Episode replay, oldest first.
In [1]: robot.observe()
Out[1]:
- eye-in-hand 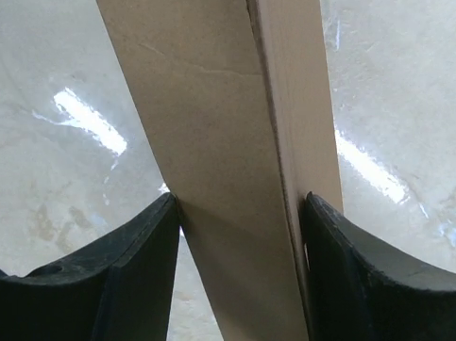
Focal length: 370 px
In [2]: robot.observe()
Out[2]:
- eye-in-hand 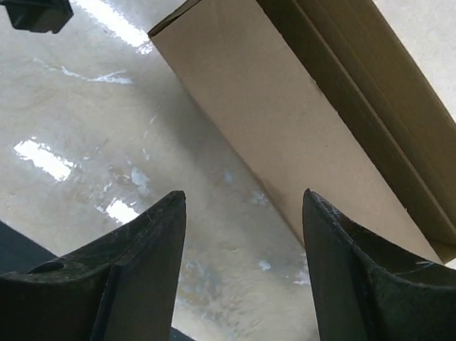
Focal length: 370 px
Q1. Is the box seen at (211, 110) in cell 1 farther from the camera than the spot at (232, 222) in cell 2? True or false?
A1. false

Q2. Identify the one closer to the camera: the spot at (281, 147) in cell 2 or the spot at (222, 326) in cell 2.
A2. the spot at (281, 147) in cell 2

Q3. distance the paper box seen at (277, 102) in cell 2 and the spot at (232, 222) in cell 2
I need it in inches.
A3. around 4.8 inches

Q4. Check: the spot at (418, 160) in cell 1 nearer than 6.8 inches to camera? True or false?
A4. false

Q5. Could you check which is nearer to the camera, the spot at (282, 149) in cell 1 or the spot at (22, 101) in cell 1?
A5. the spot at (282, 149) in cell 1

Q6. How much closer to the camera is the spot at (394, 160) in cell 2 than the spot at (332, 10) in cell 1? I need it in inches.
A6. 2.4 inches

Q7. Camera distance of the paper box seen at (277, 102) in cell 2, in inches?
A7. around 6.6 inches

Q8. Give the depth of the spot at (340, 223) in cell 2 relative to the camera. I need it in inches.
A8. around 4.1 inches

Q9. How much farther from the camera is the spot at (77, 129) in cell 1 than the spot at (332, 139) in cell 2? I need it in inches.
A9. 3.5 inches

